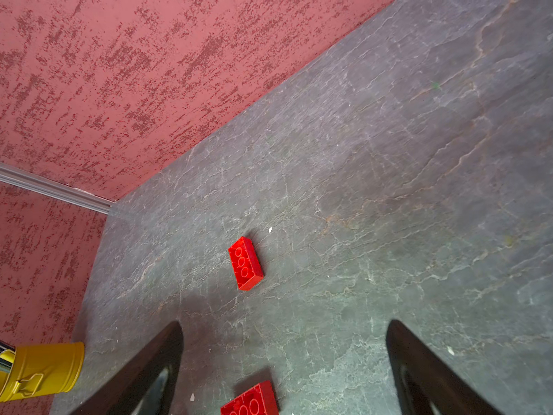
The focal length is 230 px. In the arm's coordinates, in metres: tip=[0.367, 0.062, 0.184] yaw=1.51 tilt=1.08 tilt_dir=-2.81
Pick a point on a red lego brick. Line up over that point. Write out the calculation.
Red lego brick: at (246, 267)
Going straight down, the gripper lands at: (389, 337)
Gap right in the picture ≈ -0.166 m
Gap up in the picture ≈ 0.077 m
Picture right, in the arm's axes = (cos(yaw), sin(yaw)) = (cos(1.51), sin(1.51)) = (0.061, 0.998)
Picture up, in the arm's axes = (-sin(yaw), cos(yaw)) = (-0.998, 0.061)
Move = gap right · picture right + gap up · picture up = -0.166 · (0.061, 0.998) + 0.077 · (-0.998, 0.061) = (-0.087, -0.161) m
New position = tip + move = (0.367, 0.062) + (-0.087, -0.161) = (0.280, -0.099) m
Distance to move = √((-0.087)² + (-0.161)²) = 0.183 m
Already lined up (within 0.02 m)? 0.183 ≥ 0.02, so no
